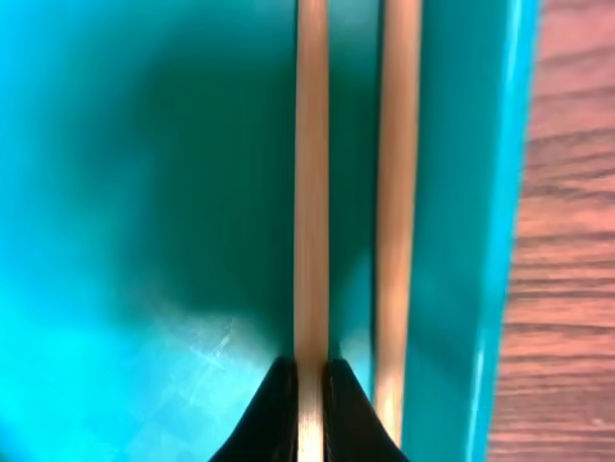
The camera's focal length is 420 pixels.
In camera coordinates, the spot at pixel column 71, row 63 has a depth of 0.084 metres.
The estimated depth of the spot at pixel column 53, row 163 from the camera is 0.090 metres.
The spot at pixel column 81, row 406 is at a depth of 0.108 metres.
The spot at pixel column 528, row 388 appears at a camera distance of 0.108 metres.
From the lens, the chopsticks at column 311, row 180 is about 0.089 metres away.
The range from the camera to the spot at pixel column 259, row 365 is 0.105 metres.
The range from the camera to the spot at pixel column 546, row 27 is 0.080 metres.
